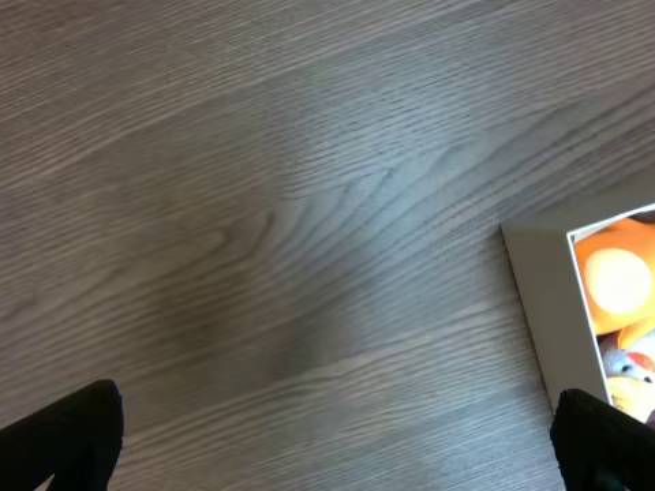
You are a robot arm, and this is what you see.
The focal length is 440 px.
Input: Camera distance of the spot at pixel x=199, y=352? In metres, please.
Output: about 0.331 metres
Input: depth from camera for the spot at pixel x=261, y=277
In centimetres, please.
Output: about 32.8 centimetres
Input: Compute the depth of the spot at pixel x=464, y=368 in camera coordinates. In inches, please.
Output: about 13.2 inches
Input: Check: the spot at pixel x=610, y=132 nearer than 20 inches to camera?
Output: yes
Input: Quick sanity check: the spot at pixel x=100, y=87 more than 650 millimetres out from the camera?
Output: no
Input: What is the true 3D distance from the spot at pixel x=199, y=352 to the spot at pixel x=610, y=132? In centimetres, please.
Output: about 34.8 centimetres
